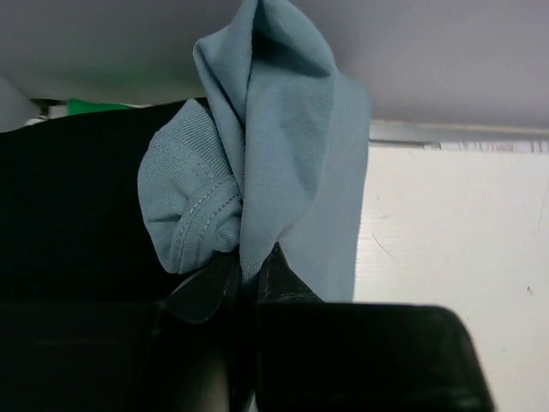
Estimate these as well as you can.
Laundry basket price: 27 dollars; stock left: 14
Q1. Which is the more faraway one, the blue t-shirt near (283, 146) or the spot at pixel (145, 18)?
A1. the spot at pixel (145, 18)

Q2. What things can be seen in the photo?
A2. Blue-grey cloth, black material, a white surface, a gripper

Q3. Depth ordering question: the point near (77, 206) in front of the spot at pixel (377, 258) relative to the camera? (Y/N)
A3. Y

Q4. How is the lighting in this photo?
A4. The lighting is rather dim, with the black areas showing very little detail.

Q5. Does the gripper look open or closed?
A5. Closed on the cloth

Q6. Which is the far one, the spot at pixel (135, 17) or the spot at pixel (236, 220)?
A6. the spot at pixel (135, 17)

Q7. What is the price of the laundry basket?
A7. The laundry basket costs 27 dollars.

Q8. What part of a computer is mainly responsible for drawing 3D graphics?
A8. The graphics processor (GPU)

